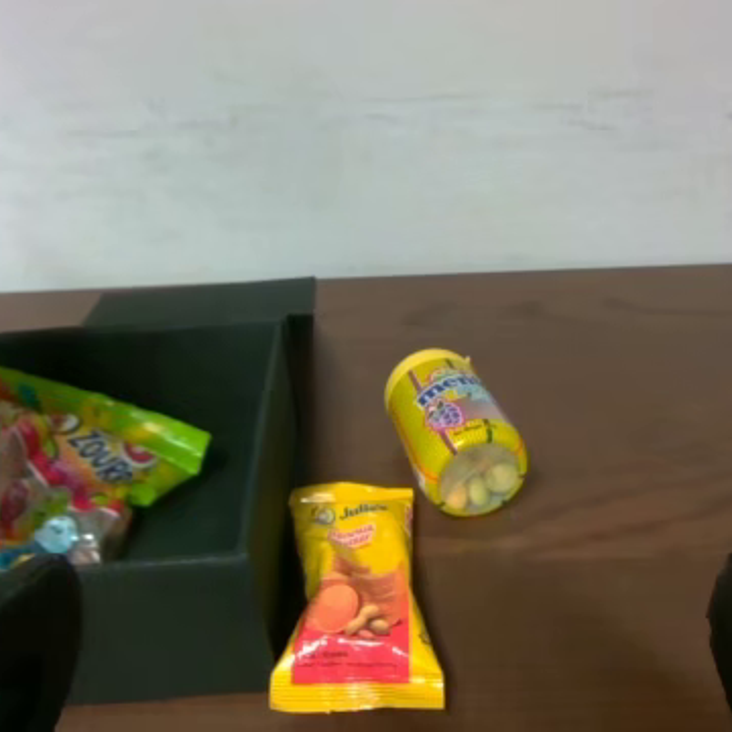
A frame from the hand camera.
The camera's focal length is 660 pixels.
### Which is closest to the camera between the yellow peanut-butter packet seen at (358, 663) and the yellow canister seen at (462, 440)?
The yellow peanut-butter packet

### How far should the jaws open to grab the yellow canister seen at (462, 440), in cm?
5.3 cm

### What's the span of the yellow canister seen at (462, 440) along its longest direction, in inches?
3.8 in

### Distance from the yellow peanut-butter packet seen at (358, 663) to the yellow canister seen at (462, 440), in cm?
11.0 cm

